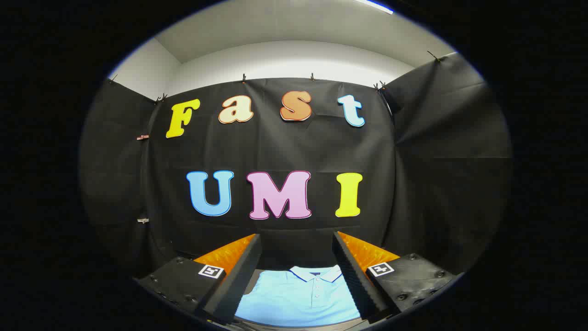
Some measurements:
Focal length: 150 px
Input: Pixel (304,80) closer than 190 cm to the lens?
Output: yes
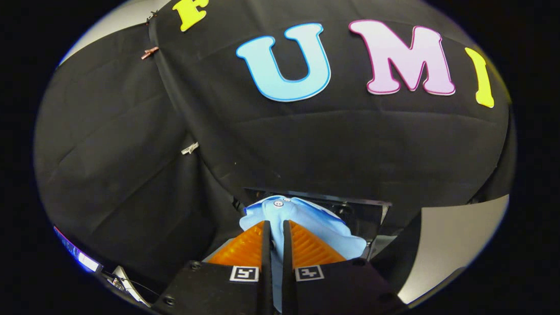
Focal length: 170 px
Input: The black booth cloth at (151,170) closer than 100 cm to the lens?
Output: yes
